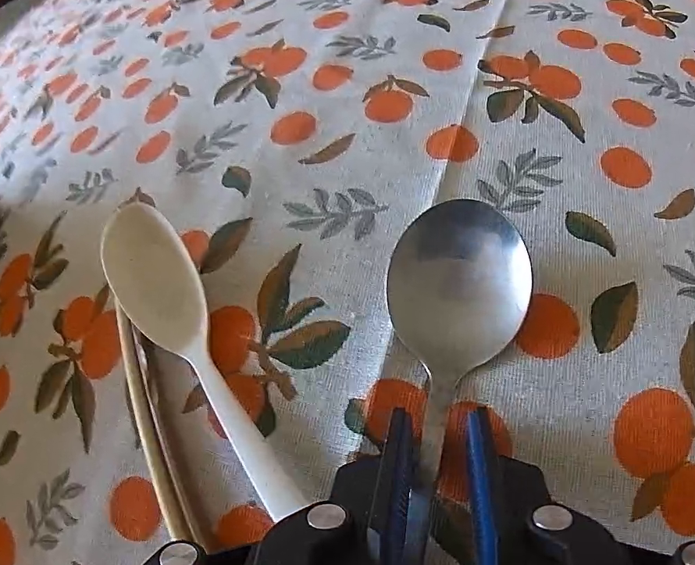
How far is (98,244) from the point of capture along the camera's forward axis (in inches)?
7.73

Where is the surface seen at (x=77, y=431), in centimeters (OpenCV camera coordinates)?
(-10.2, 5.2, 15.2)

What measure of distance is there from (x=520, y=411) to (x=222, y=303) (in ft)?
0.338

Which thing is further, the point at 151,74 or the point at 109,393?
the point at 151,74

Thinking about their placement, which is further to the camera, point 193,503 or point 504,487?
point 193,503

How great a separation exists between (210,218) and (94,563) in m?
0.135

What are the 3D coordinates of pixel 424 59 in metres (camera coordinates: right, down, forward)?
(0.033, -0.108, 0.213)

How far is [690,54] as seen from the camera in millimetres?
189

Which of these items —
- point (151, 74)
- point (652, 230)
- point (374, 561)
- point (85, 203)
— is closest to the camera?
point (374, 561)

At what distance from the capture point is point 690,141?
15.8 centimetres

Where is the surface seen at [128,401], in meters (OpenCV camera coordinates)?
(-0.078, 0.039, 0.153)

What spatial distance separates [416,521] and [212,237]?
0.124 meters

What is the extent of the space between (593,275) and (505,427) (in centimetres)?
5.8

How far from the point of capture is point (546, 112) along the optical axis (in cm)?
17.9

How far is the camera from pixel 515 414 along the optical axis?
0.403ft

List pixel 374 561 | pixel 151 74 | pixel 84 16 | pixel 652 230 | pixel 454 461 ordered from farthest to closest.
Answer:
pixel 84 16
pixel 151 74
pixel 652 230
pixel 454 461
pixel 374 561

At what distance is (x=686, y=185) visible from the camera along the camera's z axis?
14.8 cm

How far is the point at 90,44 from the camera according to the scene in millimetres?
339

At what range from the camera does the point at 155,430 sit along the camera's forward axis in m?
0.142

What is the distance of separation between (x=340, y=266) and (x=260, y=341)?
0.036m

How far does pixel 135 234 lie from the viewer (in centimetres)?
16.5

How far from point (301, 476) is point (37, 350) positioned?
0.438ft

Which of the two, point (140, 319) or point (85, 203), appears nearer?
point (140, 319)
